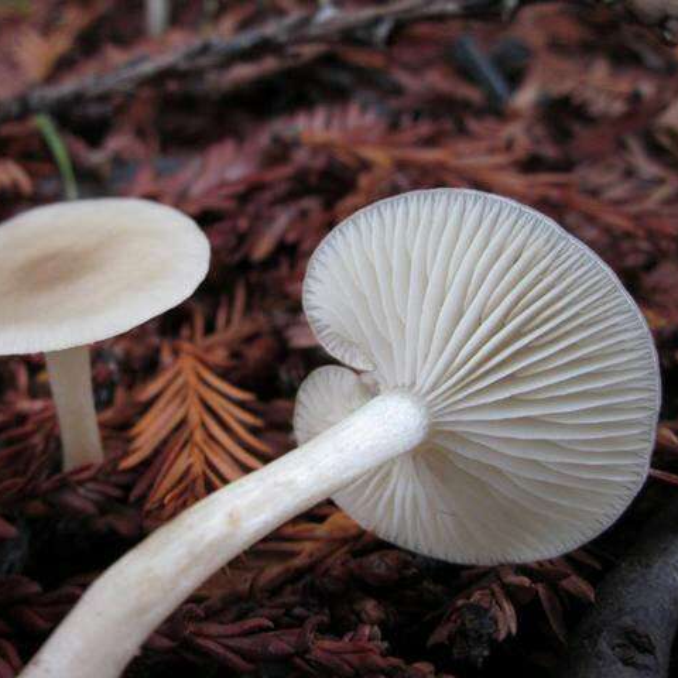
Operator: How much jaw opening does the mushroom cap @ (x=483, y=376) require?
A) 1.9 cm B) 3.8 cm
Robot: B)
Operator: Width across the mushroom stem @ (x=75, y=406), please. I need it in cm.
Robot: 0.5 cm
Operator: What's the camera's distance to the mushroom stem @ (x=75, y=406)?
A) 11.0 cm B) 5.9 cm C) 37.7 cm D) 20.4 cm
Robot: A)
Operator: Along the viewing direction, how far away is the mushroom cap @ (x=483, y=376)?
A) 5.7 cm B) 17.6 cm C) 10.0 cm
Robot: C)
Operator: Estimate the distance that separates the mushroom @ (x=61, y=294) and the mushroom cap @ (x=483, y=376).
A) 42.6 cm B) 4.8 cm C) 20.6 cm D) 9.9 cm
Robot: B)
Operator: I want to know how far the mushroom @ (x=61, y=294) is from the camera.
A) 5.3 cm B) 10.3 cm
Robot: B)
